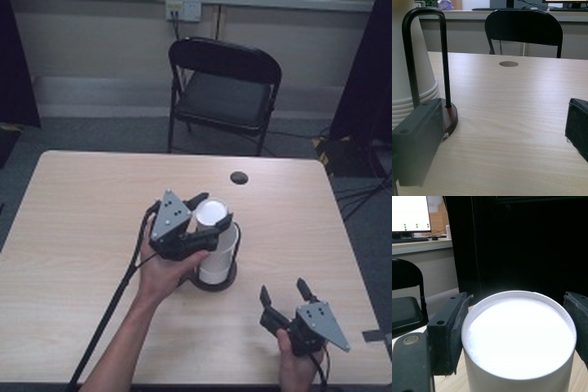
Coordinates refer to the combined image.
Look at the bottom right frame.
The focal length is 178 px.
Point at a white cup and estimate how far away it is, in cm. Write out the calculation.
Location: (518, 339)
Opposite edges: (462, 341), (575, 341)
Apparent size = 575 − 462 = 113 px
True size ≈ 5.0 cm
Depth = focal length × true size / apparent size = 178 × 5.0 / 113 = 7.9 cm
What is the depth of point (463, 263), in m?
1.421
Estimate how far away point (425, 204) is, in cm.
157.9
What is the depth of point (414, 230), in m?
1.597
